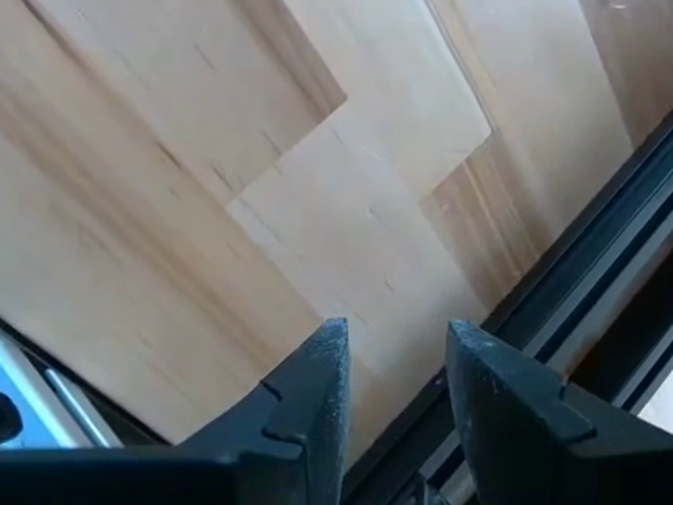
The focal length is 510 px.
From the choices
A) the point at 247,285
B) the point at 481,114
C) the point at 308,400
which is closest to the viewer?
the point at 308,400

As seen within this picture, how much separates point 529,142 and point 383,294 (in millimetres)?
71

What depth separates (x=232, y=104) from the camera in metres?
0.121

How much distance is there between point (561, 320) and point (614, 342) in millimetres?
52

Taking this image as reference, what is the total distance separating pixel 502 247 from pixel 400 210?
44mm

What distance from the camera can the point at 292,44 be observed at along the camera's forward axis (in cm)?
12.4

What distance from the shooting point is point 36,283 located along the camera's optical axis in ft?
0.368

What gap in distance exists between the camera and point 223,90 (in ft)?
0.393

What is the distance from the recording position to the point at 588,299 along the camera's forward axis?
16.5cm

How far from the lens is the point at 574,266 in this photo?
169 millimetres

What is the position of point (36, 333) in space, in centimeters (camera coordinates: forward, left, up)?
(11.4, 6.7, -1.8)

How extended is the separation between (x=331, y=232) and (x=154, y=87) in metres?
0.057

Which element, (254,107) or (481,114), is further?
(481,114)

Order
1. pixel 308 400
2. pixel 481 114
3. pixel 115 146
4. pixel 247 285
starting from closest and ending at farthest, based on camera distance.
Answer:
1. pixel 308 400
2. pixel 115 146
3. pixel 247 285
4. pixel 481 114

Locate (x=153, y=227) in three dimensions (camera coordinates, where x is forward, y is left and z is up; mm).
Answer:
(120, 43, 6)

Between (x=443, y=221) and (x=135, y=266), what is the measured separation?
0.293 ft

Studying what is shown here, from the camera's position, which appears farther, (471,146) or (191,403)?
(471,146)

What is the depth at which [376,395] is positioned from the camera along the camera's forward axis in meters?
0.160

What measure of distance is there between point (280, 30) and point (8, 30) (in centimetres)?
5.6

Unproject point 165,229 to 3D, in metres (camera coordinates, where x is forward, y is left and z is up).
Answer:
(0.121, 0.040, 0.006)

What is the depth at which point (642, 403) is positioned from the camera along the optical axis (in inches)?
7.63

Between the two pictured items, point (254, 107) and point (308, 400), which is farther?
point (254, 107)

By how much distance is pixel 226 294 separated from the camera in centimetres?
13.1
